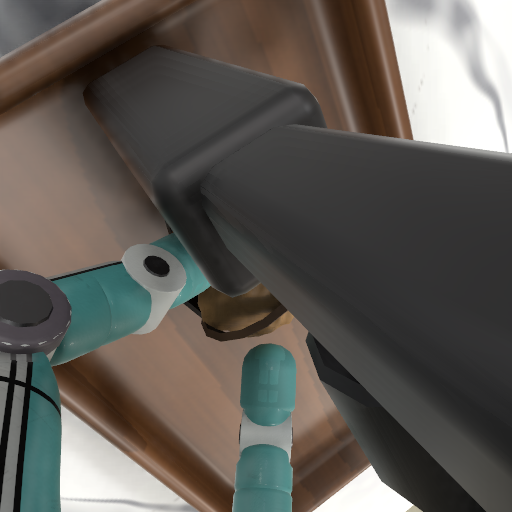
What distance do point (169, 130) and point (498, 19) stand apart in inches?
7.43

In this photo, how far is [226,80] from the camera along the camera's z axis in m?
0.08

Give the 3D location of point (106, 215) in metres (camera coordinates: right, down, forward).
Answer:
(-0.047, -0.013, 0.143)

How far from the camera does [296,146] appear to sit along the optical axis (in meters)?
0.05

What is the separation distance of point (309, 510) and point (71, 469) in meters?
0.13

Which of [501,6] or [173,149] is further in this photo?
[501,6]

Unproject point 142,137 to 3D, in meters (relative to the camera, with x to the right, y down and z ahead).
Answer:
(-0.018, -0.019, 0.072)

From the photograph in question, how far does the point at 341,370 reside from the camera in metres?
0.04

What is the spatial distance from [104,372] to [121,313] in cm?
10.0

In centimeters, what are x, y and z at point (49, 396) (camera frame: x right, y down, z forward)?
(-2.8, 1.9, 6.0)

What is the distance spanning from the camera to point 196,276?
3.90 inches

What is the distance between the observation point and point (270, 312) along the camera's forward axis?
0.389 feet

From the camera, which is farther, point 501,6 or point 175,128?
point 501,6

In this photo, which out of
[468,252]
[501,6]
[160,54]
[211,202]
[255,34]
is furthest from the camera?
[501,6]

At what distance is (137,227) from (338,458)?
0.602 feet

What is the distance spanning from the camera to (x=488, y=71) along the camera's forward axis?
0.668 feet

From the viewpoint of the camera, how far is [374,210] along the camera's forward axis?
32 millimetres

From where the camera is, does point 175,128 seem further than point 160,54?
No

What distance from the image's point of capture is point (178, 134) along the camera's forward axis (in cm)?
6.7

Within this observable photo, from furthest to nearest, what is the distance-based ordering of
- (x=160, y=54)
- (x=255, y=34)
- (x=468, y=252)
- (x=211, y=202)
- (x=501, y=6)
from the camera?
(x=501, y=6)
(x=255, y=34)
(x=160, y=54)
(x=211, y=202)
(x=468, y=252)

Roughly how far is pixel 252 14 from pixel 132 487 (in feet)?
0.71

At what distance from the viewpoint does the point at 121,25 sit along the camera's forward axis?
0.342 feet

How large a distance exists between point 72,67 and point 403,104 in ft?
0.33
